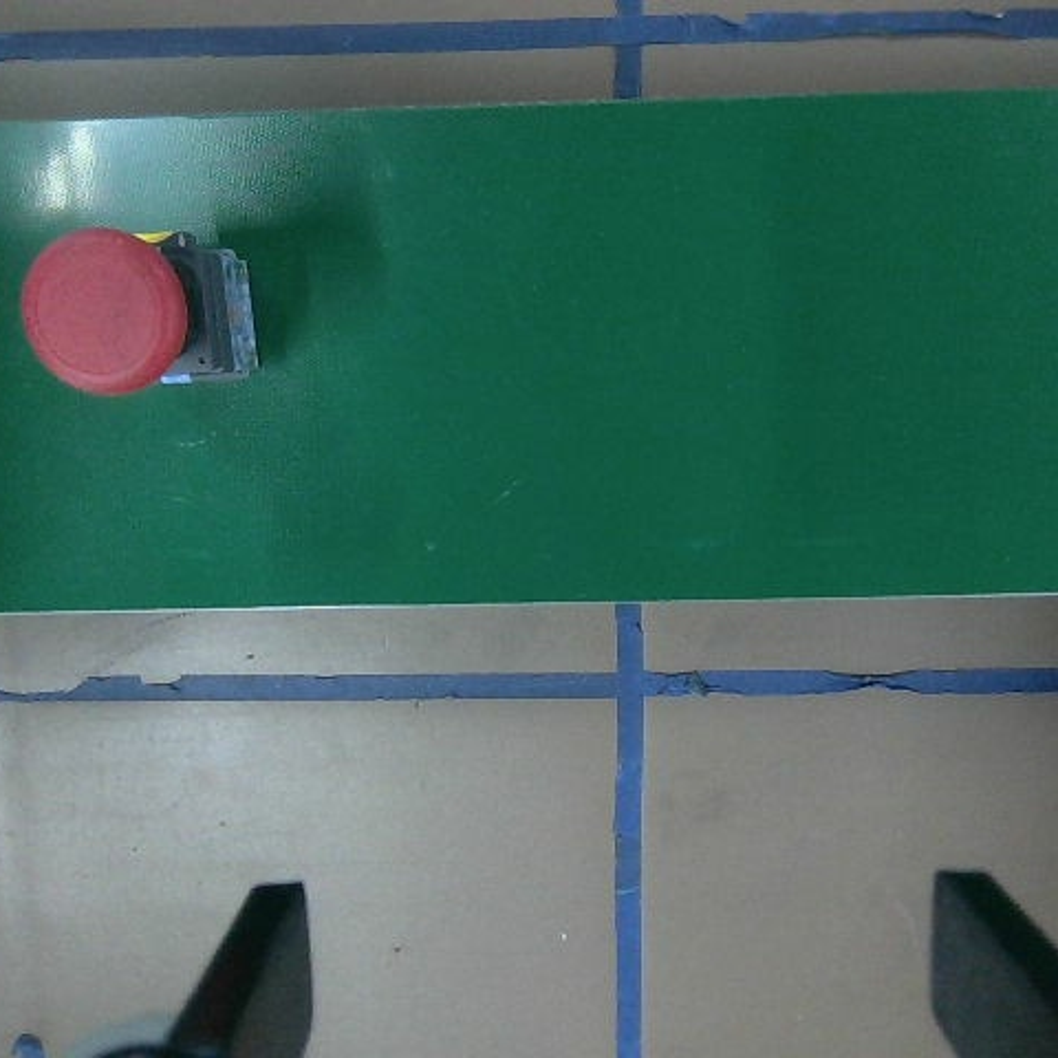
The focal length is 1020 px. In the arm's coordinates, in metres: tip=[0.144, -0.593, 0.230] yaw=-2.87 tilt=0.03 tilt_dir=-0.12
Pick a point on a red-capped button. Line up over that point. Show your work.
Red-capped button: at (104, 298)
Spot straight below the gripper: (590, 632)
Error right in the picture ≈ -0.118 m
Error up in the picture ≈ 0.110 m
Picture right, in the arm's axes = (cos(yaw), sin(yaw)) = (cos(-2.87), sin(-2.87)) = (-0.963, -0.268)
Picture up, in the arm's axes = (-sin(yaw), cos(yaw)) = (0.268, -0.963)
Move = error right × picture right + error up × picture up = -0.118 × (-0.963, -0.268) + 0.110 × (0.268, -0.963) = (0.143, -0.074) m
Goal = tip + move = (0.144, -0.593) + (0.143, -0.074) = (0.287, -0.667) m
Distance to move = √(0.143² + (-0.074)²) = 0.161 m
Already lined up (within 0.02 m)? 0.161 ≥ 0.02, so no
